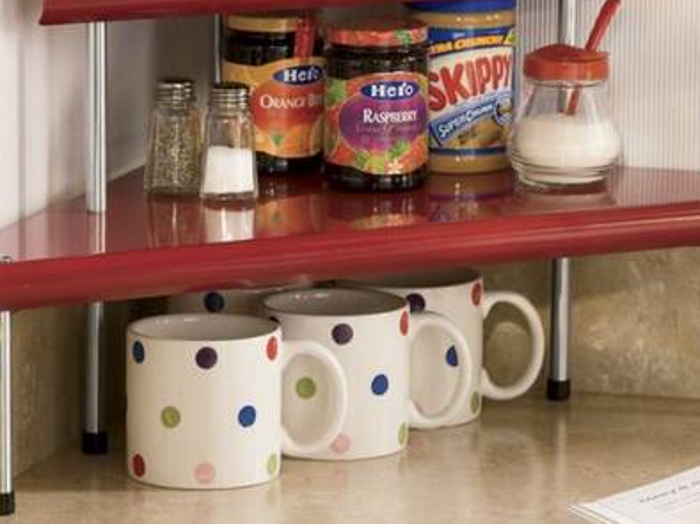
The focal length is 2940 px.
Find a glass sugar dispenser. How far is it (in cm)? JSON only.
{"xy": [567, 114], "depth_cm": 189.7}
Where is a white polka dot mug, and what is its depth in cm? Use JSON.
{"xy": [217, 400], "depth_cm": 176.3}
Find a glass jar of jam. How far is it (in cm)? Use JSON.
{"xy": [377, 105], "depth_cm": 187.1}
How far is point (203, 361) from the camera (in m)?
1.758
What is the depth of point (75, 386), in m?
1.866
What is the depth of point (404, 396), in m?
1.863
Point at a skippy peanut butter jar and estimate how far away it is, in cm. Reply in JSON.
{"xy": [469, 82], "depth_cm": 193.2}
